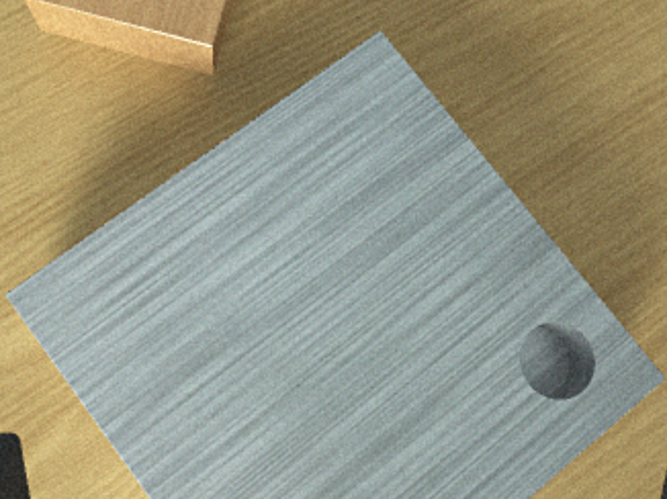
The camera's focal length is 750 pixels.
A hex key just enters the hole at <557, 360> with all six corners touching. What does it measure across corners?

2.5 cm.

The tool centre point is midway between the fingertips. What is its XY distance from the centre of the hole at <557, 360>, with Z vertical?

8.9 cm.

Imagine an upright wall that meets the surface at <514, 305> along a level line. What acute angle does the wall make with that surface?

90 deg.

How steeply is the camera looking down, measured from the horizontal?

78 deg.

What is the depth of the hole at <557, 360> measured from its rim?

1.9 cm.

